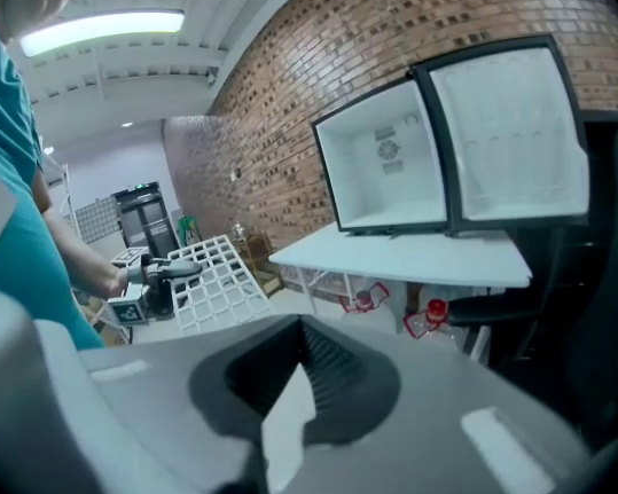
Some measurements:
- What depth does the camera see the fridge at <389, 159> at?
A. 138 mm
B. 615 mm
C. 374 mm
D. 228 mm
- B
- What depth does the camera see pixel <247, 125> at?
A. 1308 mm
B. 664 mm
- A
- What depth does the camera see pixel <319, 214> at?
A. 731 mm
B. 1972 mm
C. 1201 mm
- C
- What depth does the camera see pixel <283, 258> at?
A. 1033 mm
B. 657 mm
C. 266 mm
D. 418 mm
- B
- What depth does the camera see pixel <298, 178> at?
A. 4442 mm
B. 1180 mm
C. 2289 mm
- B
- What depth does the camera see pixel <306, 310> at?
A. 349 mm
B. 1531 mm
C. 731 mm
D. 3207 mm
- B
